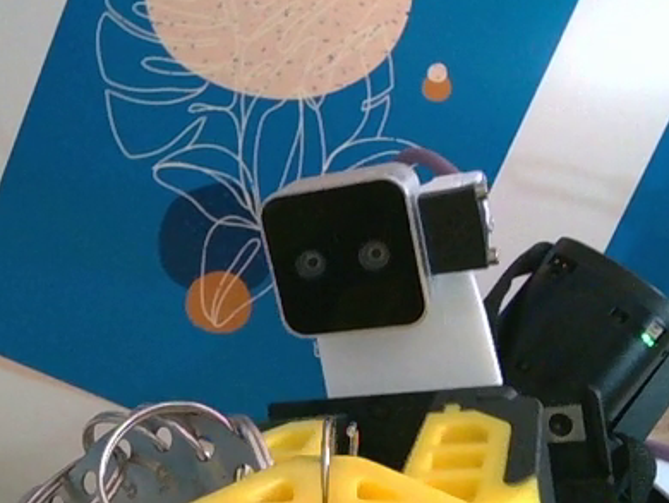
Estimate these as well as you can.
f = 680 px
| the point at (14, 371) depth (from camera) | 64.1 cm |
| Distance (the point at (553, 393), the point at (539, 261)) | 5.5 cm |
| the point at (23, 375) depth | 64.1 cm |
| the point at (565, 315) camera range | 24.3 cm |
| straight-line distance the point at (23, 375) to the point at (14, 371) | 0.9 cm |
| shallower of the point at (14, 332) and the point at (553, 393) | the point at (553, 393) |
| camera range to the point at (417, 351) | 18.5 cm |
